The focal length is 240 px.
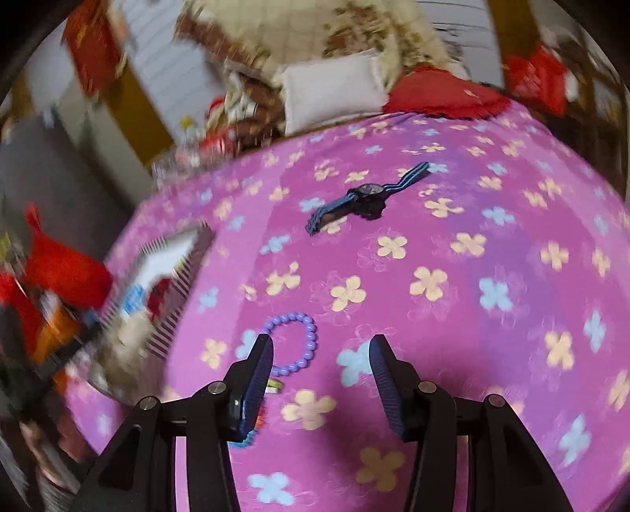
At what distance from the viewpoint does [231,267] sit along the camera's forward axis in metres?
0.348

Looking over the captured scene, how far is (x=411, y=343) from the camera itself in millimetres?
196

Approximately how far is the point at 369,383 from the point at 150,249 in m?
0.535

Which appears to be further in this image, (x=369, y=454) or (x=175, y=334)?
(x=175, y=334)

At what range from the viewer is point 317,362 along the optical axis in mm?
215

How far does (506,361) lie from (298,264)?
25.5 centimetres

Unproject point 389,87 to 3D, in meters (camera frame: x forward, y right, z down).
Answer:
(0.709, 0.285, -0.761)

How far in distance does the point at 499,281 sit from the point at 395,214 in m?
0.160

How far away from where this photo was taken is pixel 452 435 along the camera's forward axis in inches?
1.95

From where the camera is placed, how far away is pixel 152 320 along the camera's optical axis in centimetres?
30.9

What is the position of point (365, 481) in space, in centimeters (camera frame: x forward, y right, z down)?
(13.5, 3.7, 15.4)

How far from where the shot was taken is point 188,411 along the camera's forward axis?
60mm

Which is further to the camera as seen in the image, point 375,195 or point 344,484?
point 375,195

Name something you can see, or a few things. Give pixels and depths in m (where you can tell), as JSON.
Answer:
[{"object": "purple bead bracelet", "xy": [293, 343]}, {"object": "blue watch", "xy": [364, 195], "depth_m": 0.315}]

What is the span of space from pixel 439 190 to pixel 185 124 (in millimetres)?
1296

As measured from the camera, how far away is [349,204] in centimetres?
32.0

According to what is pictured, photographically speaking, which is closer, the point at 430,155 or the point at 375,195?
the point at 375,195

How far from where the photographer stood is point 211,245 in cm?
41.1
